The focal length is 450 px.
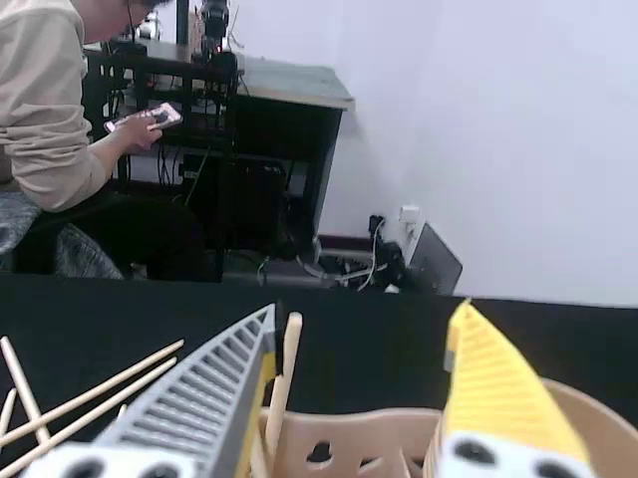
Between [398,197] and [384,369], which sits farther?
[398,197]

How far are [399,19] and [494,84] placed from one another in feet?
1.657

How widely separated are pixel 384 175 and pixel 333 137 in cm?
24.3

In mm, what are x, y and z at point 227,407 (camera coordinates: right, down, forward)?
(-18, 33, 88)

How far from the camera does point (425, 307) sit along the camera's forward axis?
0.546 meters

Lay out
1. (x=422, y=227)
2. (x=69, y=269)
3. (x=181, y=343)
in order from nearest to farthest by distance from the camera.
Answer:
(x=181, y=343) < (x=69, y=269) < (x=422, y=227)

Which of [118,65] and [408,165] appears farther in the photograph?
[408,165]

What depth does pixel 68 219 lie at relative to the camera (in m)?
0.766

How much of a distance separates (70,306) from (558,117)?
95.2 cm

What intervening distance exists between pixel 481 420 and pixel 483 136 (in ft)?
3.974

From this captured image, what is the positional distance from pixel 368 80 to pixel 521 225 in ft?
2.644

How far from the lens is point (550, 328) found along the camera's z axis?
55.6cm

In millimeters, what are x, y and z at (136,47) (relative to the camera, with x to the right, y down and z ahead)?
(-432, -456, 1074)

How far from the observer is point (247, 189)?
1649 mm

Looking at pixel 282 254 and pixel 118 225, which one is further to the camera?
pixel 282 254

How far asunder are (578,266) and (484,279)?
29.6 centimetres

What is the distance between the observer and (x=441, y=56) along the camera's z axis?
4.686ft

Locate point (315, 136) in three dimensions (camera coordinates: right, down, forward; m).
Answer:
(-0.009, -0.370, 1.622)

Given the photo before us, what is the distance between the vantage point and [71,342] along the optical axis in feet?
1.268

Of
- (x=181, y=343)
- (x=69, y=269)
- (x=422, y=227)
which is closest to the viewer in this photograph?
(x=181, y=343)

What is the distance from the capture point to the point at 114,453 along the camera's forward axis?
0.073 meters

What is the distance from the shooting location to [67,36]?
2.025 ft

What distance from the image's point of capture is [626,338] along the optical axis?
567 mm
